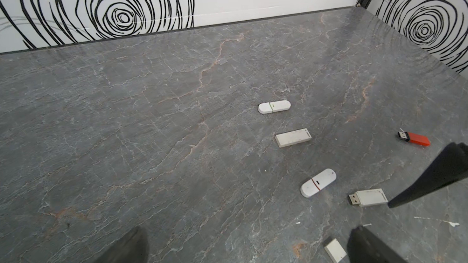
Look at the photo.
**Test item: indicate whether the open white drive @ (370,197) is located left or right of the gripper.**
right

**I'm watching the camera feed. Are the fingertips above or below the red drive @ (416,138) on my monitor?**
below

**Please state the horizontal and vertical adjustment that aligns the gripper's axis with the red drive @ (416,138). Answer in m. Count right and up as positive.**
(0.296, -0.115)

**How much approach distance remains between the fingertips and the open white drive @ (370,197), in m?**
0.150

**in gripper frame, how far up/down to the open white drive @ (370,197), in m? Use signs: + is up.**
-0.137

